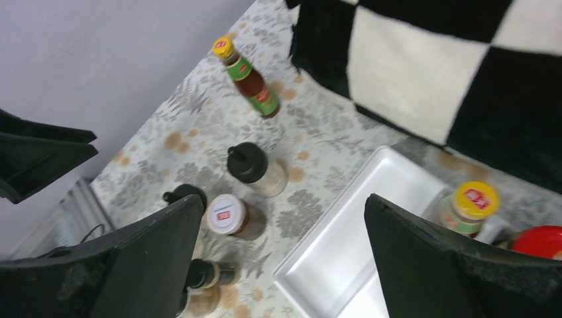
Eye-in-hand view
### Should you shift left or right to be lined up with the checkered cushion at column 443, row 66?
right

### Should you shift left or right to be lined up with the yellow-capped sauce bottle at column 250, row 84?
left

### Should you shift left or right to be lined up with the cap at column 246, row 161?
left

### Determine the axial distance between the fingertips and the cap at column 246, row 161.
about 19.6cm

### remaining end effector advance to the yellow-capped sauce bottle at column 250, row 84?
about 33.5cm

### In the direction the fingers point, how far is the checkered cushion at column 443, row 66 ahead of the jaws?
about 18.6cm

